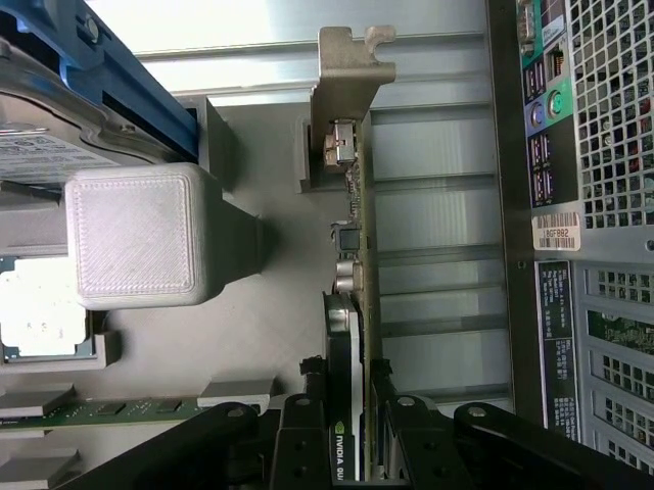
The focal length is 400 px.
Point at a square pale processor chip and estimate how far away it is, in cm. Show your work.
Pixel: (41, 307)
Edge pixels: (41, 259), (44, 354)
Span in pixels = sqrt((44 - 41)**2 + (354 - 259)**2) = 95 px
Physical span ~ 4.8 cm
Depth = focal length * physical span / span in pixels = 400 * 4.8 / 95 = 20.2 cm
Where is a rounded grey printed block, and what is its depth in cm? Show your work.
Pixel: (138, 235)
Edge pixels: (161, 165), (171, 307)
Span in pixels = sqrt((171 - 161)**2 + (307 - 165)**2) = 142 px
Physical span ~ 2.8 cm
Depth = focal length * physical span / span in pixels = 400 * 2.8 / 142 = 7.9 cm
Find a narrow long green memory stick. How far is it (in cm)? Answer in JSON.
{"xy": [103, 411], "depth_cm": 20.0}
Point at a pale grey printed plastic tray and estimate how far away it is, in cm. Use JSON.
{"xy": [257, 338], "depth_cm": 22.0}
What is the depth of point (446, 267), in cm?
22.4
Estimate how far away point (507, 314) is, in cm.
21.3
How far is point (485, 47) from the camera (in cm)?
21.6
